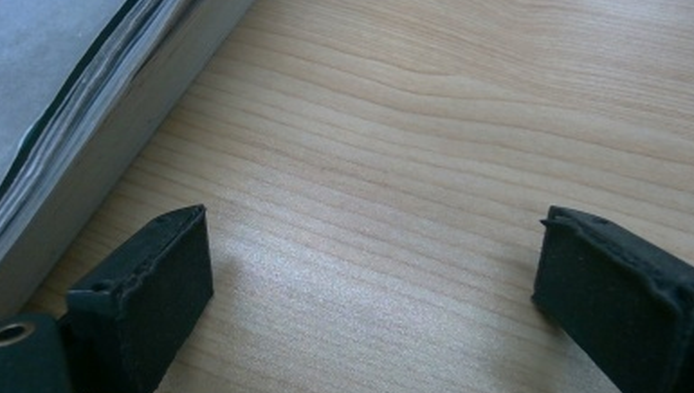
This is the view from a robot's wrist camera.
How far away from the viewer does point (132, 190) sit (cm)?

11.4 centimeters

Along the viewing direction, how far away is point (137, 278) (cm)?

6.1 centimeters

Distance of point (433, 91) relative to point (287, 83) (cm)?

5.0 centimeters

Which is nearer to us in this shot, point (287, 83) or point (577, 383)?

point (577, 383)

